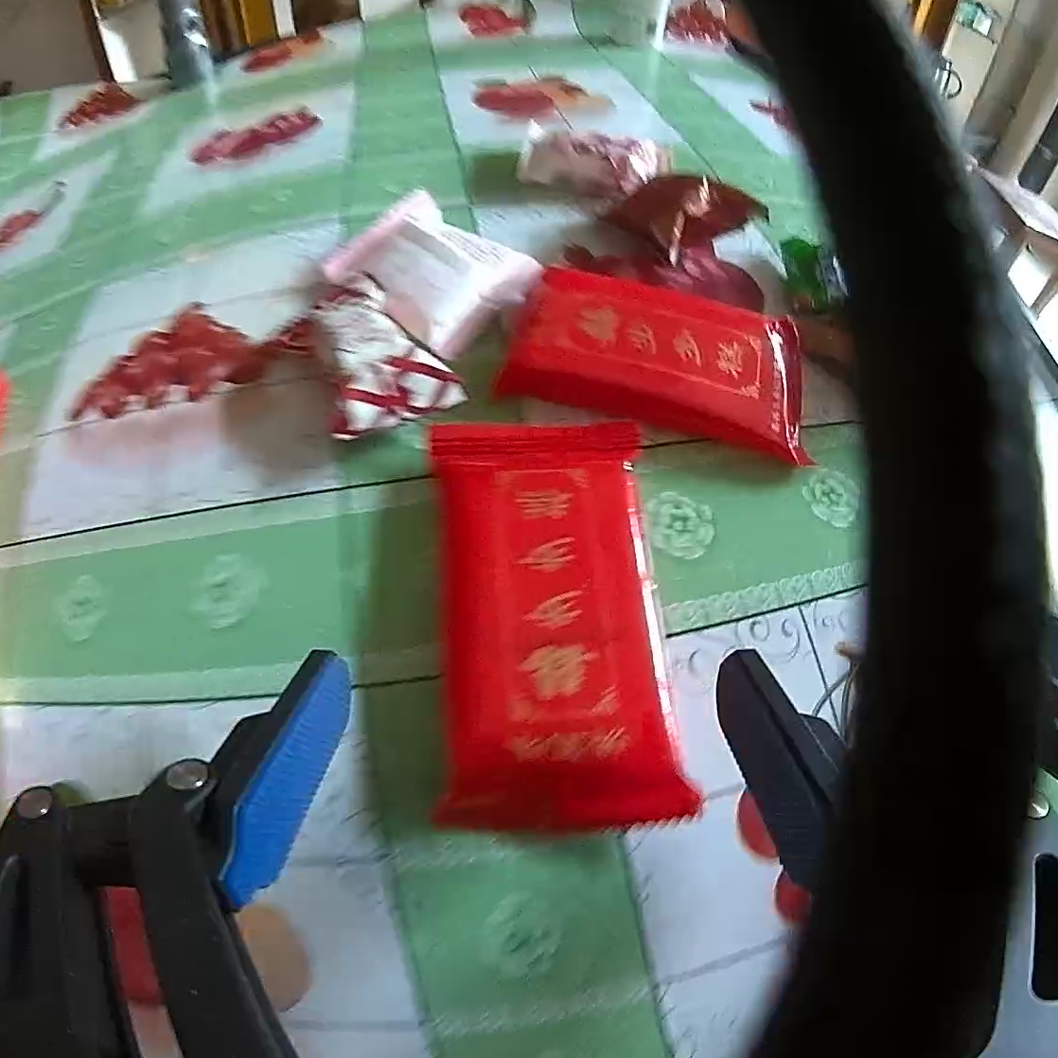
1. If the long red snack pack and the red-and-white wrapper got mixed up and traded places, where would the red-and-white wrapper sit relative to the long red snack pack afterward, right or left? Format: JSON
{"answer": "right"}
2. Would light from a torch held at the long red snack pack have to travel right or left across the picture to reach the red-and-white wrapper? Format: JSON
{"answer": "left"}
